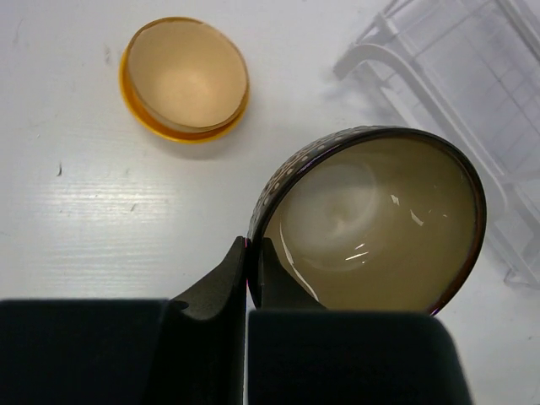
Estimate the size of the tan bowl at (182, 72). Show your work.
Real size ≈ 11.6 cm
Opposite edges: (124, 53), (245, 107)
Apparent size = √((245 − 124)² + (107 − 53)²) = 133 px
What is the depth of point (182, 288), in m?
0.350
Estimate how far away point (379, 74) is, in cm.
40.3
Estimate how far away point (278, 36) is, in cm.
41.4
